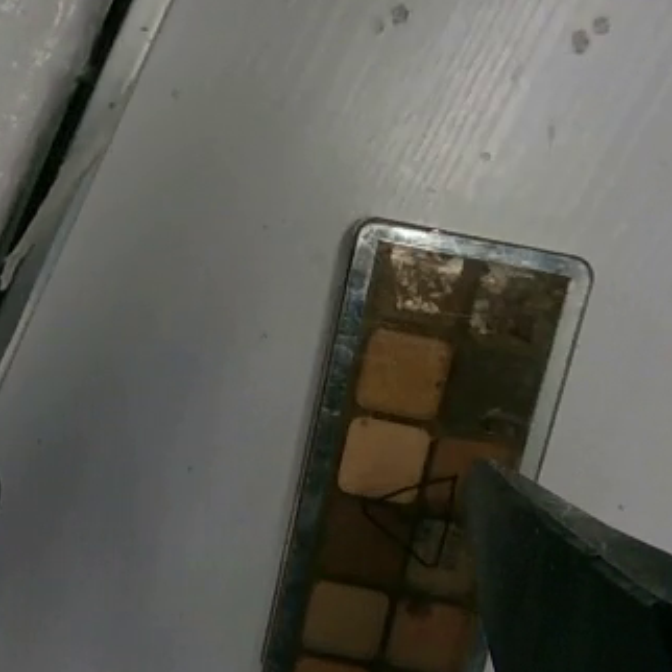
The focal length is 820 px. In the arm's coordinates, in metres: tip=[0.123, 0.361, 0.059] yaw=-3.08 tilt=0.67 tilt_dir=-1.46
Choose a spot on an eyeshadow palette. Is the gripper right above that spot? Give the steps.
Eyeshadow palette: at (453, 341)
Spot straight below the gripper: (240, 412)
Gap right in the picture ~ 0.048 m
Gap up in the picture ~ 0.018 m
Picture right, in the arm's axes = (cos(yaw), sin(yaw)) = (cos(-3.08), sin(-3.08)) = (-0.998, -0.062)
Picture up, in the arm's axes = (-sin(yaw), cos(yaw)) = (0.062, -0.998)
Move = gap right * picture right + gap up * picture up = 0.048 * (-0.998, -0.062) + 0.018 * (0.062, -0.998) = (-0.047, -0.021) m
Target = tip + move = (0.123, 0.361) + (-0.047, -0.021) = (0.076, 0.340) m
Length of the move = sqrt((-0.047)**2 + (-0.021)**2) = 0.051 m
Lined up (within 0.02 m)? 0.051 >= 0.02, so no
